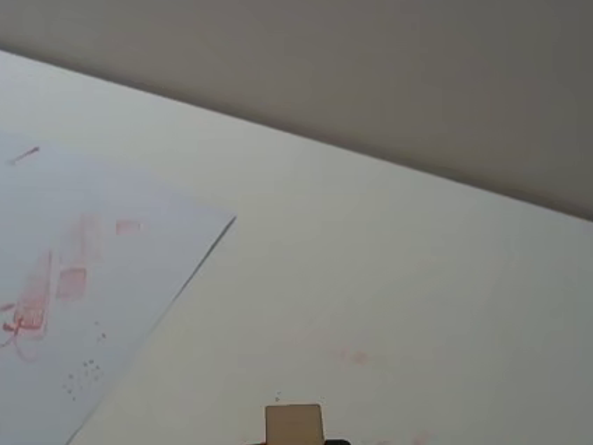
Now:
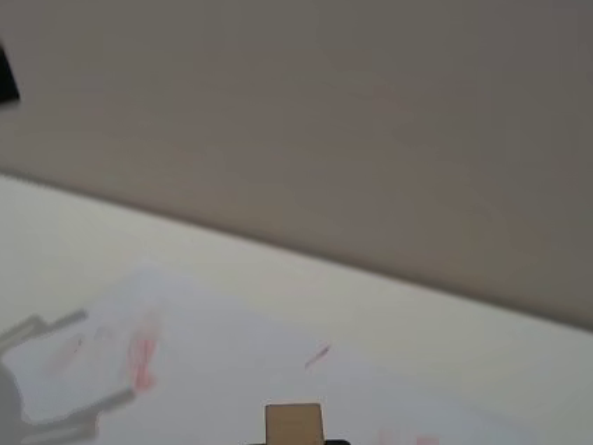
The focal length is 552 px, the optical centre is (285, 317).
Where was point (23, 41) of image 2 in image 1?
out of view
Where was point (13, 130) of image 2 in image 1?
out of view
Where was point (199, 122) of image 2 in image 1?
out of view
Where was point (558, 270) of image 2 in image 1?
[306, 80]
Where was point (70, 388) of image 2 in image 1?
out of view
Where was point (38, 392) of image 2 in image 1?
out of view
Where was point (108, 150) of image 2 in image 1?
out of view
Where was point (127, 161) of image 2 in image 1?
out of view
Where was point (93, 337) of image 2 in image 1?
out of view
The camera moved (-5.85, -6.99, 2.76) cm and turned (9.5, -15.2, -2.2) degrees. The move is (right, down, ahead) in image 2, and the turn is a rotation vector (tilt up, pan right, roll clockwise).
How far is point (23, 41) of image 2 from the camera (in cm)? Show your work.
In image 1: out of view, so can't triangulate
Depth by eye ≈ 44.8 cm
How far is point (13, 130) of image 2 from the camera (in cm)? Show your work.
In image 1: out of view, so can't triangulate
Depth by eye ≈ 51.2 cm
